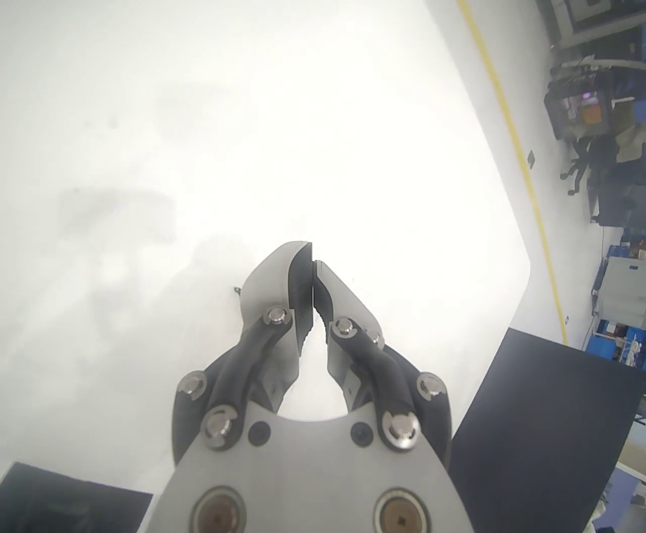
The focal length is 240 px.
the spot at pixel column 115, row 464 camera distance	181 millimeters
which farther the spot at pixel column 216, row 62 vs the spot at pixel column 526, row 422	The spot at pixel column 526, row 422
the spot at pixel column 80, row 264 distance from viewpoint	153 millimeters
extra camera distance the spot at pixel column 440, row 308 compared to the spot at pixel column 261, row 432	315 millimeters
